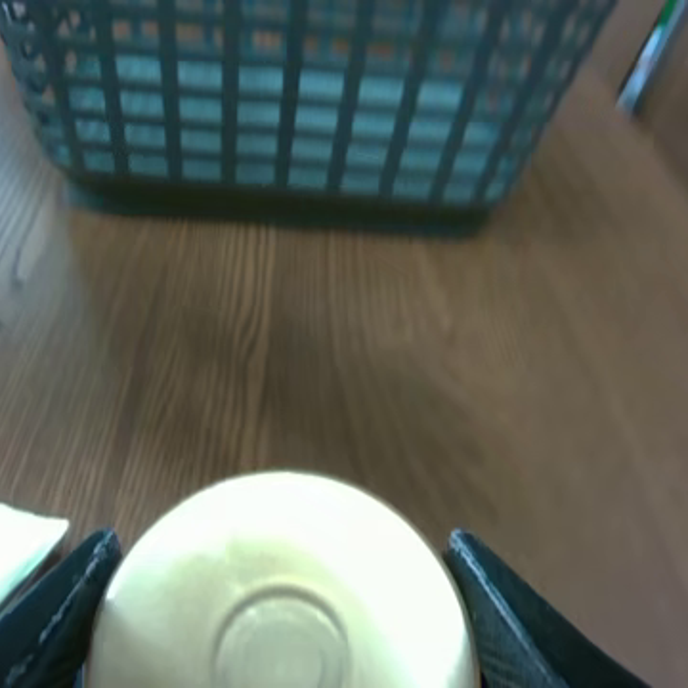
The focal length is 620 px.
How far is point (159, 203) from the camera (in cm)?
46.0
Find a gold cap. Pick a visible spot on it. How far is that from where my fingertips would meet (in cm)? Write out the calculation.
Where the fingertips would meet: at (279, 568), depth ~ 9.5 cm
Gold cap: at (279, 589), depth ~ 7.7 cm
Forward = object depth - fingertip depth = 7.7 - 9.5 = -1.8 cm
Right of the fingertips ~ 0.0 cm
Down from the fingertips ~ -0.4 cm
Distance = sqrt(forward**2 + right**2 + down**2) = sqrt((-1.8)**2 + 0.0**2 + (-0.4)**2) = 1.8 cm
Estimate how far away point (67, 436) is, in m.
0.331
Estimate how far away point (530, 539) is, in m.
0.315
